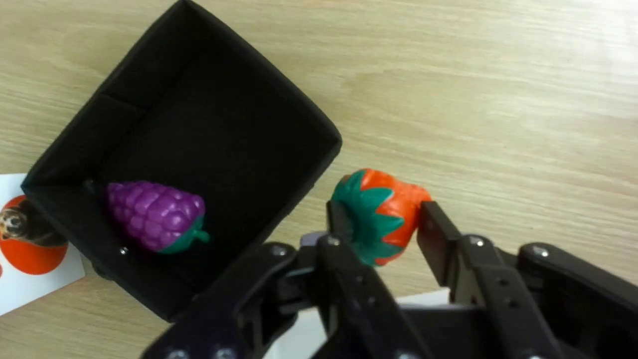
[request] How far do you reckon the spot at <507, 229> is from the black box seen at <225, 119>? Answer in inches. Roughly is fine.
[reply] Roughly 9 inches
[request] Please report the distance between the lens and the black box seen at <225, 119>. Answer in inches. Roughly is fine.
[reply] Roughly 11 inches
[request] Which object lies further away from the lens, the spot at <122, 265> or the spot at <338, 201>?
[reply] The spot at <122, 265>
[request] How much greater is the camera distance to the spot at <68, 218> than to the spot at <233, 316>? Answer in inches. Roughly is fine.
[reply] Roughly 6 inches
[request] How far into the scene is the spot at <600, 325>, counting from the camera? Answer in inches. Roughly is fine.
[reply] Roughly 4 inches
